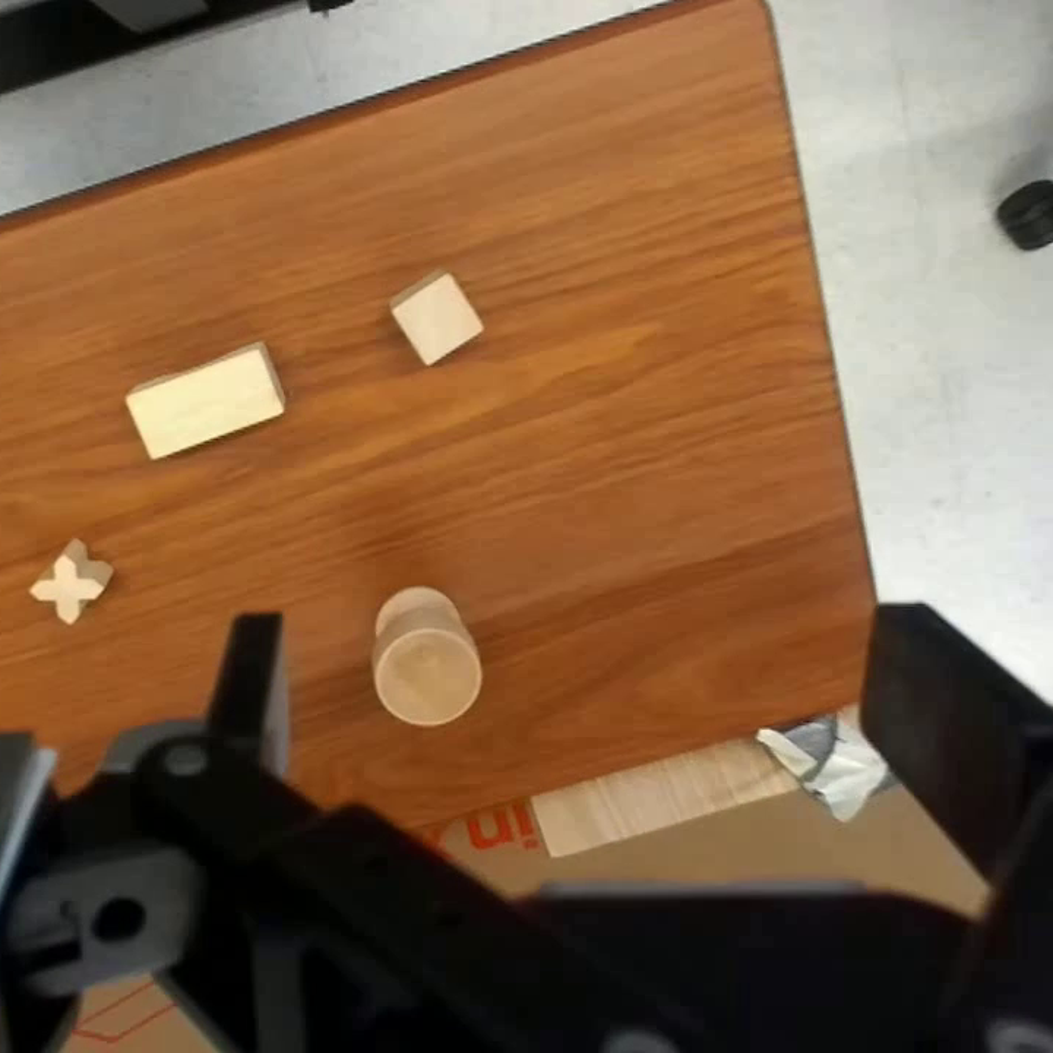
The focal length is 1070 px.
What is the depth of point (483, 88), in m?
0.447
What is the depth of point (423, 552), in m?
0.506
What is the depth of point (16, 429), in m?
0.481
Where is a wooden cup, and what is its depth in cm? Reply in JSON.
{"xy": [429, 670], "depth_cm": 46.8}
